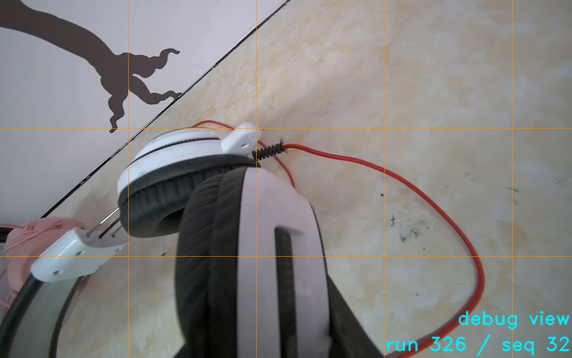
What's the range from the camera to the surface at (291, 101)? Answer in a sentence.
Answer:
In this image, the depth of the surface at (291, 101) is roughly 292 mm.
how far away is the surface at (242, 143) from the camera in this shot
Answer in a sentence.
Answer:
By my estimate, the surface at (242, 143) is 141 mm from the camera.
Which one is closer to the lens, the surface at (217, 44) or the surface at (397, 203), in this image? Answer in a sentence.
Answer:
The nearer to the camera, of the surface at (217, 44) and the surface at (397, 203), is the surface at (397, 203).
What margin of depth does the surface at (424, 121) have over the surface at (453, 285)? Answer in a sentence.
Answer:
The surface at (424, 121) is more remote from the camera than the surface at (453, 285) by 48 mm.
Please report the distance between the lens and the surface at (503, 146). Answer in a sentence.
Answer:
In this image, the depth of the surface at (503, 146) is roughly 170 mm.
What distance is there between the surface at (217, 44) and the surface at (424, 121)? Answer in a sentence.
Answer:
The surface at (424, 121) lies at a distance from the surface at (217, 44) of about 416 mm.
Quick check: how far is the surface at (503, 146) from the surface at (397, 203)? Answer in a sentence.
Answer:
The 3D distance between the surface at (503, 146) and the surface at (397, 203) comes to 93 mm.
